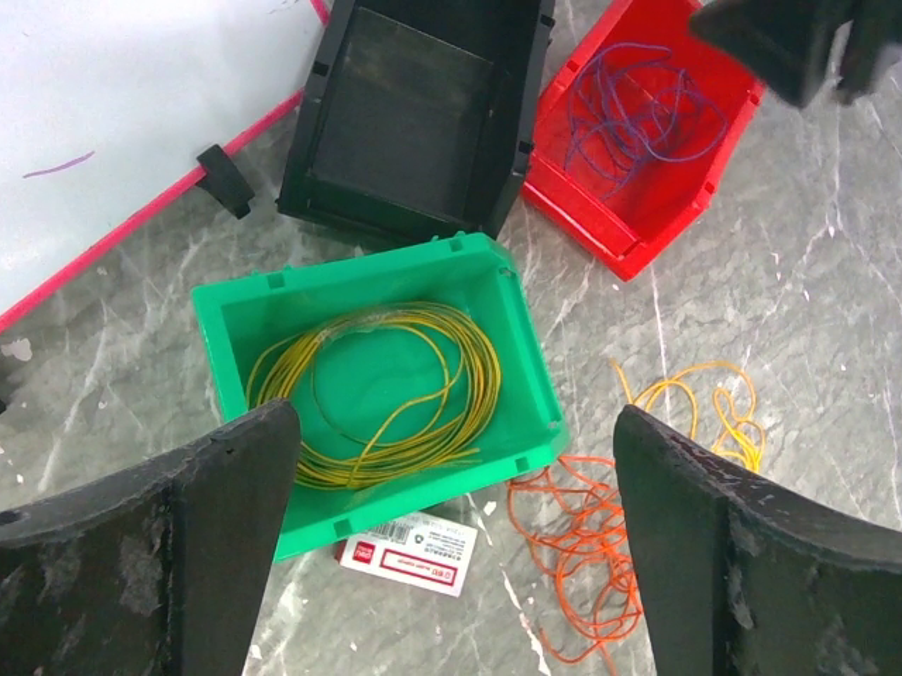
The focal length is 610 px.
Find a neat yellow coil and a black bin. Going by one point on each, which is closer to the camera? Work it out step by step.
Neat yellow coil: pixel (437, 447), depth ≈ 34.9 cm
Black bin: pixel (408, 162), depth ≈ 39.2 cm
Comparison: 34.9 < 39.2
Closer: neat yellow coil
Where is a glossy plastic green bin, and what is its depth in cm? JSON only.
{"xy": [378, 366], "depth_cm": 35.4}
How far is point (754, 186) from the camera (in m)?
0.508
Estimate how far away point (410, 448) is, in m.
0.347
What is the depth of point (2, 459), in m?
0.283
